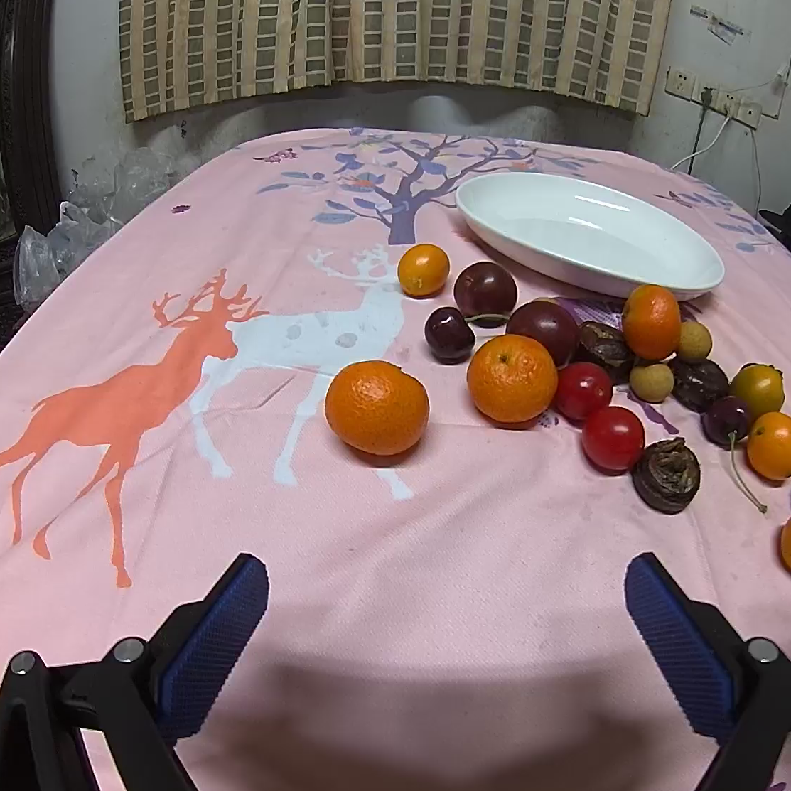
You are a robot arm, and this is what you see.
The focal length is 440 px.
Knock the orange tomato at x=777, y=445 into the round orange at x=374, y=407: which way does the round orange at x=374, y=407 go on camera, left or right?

Left.

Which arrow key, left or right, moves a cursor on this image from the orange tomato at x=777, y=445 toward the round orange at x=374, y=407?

Left.

